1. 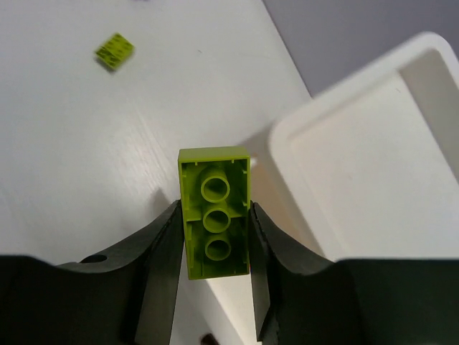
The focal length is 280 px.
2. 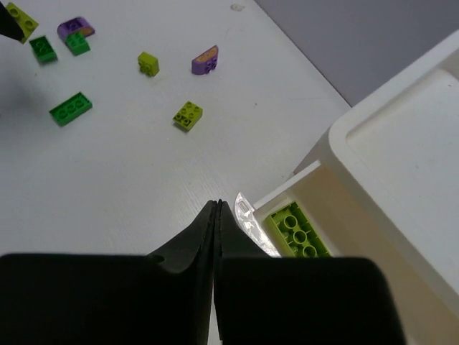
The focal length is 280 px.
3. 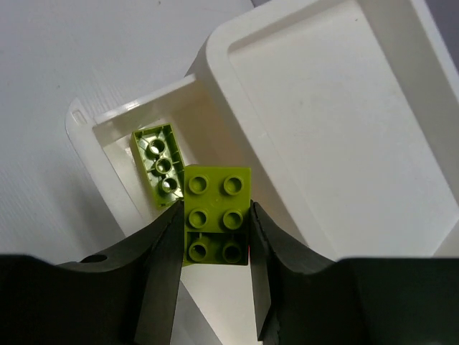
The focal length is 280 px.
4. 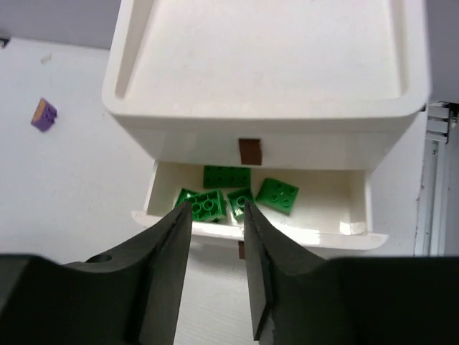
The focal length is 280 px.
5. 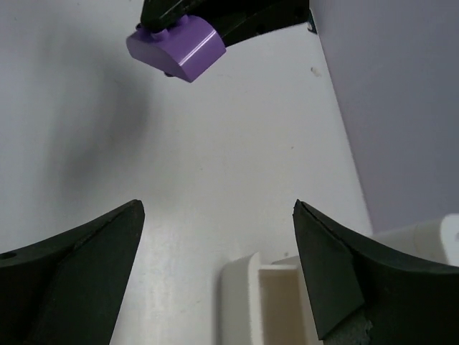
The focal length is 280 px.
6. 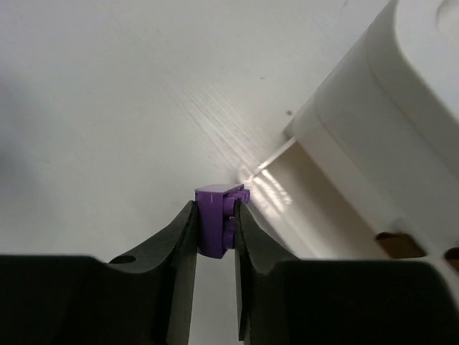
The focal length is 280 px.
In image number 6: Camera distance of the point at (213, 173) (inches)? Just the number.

13.7

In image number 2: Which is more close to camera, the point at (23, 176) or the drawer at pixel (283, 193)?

drawer at pixel (283, 193)

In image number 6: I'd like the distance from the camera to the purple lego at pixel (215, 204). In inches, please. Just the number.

5.3

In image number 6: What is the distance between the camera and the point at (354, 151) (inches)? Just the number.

7.3

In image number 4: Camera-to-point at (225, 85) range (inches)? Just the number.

9.8

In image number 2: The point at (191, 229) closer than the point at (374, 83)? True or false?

true

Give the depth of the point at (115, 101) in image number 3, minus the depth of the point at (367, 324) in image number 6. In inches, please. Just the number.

14.1

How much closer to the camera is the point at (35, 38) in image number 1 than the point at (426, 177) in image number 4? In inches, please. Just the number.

2.2

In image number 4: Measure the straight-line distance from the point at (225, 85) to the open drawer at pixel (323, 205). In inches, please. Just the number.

7.7

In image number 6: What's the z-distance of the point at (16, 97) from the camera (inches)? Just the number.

14.1

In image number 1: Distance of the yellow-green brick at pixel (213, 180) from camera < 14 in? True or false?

true

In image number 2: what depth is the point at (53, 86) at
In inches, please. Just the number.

19.9

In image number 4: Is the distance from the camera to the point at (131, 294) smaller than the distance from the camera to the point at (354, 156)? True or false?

true

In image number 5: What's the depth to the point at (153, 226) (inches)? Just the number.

14.4

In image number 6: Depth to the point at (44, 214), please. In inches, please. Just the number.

13.7

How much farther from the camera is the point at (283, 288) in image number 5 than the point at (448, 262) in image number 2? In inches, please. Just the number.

8.2

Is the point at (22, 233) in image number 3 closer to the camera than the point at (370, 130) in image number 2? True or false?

false

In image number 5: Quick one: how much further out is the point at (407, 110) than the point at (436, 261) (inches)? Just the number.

12.1

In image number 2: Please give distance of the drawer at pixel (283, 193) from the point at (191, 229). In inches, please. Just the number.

6.0

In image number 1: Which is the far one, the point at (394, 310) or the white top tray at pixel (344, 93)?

white top tray at pixel (344, 93)

